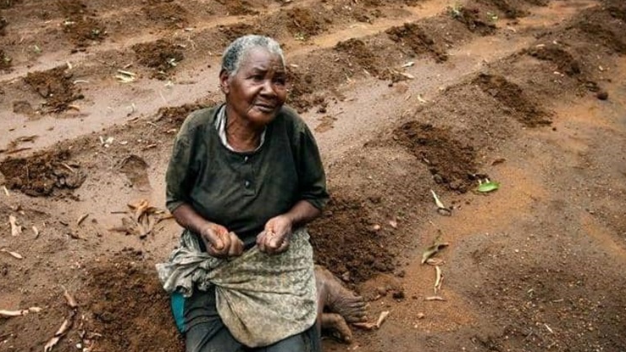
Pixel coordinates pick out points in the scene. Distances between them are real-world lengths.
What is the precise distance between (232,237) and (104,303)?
98cm

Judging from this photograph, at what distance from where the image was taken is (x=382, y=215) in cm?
370

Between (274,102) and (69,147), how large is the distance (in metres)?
2.61

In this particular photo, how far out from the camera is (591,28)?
22.0 ft

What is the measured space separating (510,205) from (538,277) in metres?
0.77

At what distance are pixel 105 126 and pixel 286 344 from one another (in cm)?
307

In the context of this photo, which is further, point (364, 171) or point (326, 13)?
point (326, 13)

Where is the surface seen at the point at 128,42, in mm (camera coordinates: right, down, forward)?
(-2044, -1471, 5867)

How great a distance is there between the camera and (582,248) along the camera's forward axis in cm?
362

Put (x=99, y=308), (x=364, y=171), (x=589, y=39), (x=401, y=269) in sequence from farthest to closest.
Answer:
(x=589, y=39)
(x=364, y=171)
(x=401, y=269)
(x=99, y=308)

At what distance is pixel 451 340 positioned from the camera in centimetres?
289

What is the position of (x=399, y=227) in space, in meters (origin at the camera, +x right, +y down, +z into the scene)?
(0.57, 0.35, 3.69)

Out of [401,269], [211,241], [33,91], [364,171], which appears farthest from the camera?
[33,91]

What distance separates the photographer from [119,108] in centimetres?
487

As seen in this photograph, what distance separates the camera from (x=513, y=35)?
6983 millimetres

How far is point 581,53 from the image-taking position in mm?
6192

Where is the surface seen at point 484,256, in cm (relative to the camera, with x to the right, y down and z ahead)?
(107, 51, 350)

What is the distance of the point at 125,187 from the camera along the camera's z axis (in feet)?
12.9

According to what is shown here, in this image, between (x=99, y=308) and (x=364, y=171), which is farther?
(x=364, y=171)

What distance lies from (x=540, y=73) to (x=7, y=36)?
558cm

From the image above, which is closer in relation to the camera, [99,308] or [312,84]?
[99,308]

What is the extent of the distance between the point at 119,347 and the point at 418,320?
5.20 ft

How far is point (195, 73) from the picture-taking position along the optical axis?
5.47 meters
